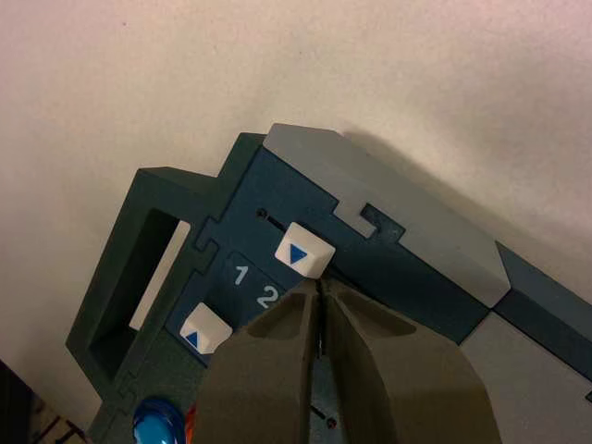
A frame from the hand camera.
- camera to the surface at [243, 166] distance pls
- 154 millimetres
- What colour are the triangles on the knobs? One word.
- Blue
- nearer the camera? the surface at [518, 136] or the surface at [457, 423]
- the surface at [457, 423]
- Find out if the top slider at [304, 249] is farther than 260 millimetres from the camera
True or false?
- false
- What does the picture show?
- A gripper reaches over a dark board with a handle, printed numbers and two white knobs, resting on a pale surface.
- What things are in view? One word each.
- Gripper, board, handle, knobs, numbers, button, surface
